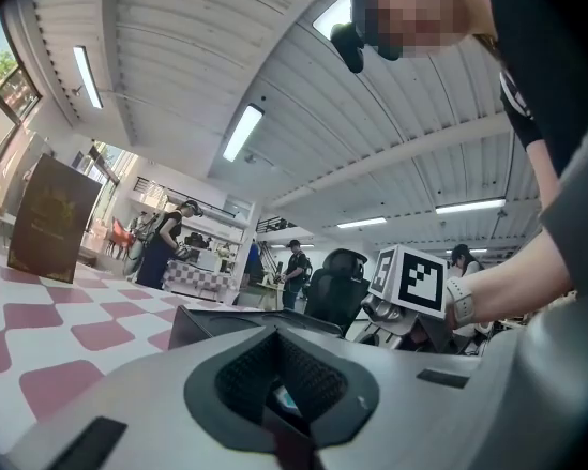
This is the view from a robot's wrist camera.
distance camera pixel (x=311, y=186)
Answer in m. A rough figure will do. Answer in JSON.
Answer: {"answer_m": 3.27}
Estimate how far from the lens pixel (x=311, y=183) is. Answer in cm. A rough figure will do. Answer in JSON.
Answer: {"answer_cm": 327}
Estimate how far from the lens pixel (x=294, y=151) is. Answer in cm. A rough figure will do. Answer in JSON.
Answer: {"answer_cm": 258}
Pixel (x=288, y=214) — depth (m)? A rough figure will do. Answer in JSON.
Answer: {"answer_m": 4.77}
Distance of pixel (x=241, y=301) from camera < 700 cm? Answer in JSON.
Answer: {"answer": true}
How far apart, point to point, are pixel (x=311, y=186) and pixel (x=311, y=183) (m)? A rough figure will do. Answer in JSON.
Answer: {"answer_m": 0.07}
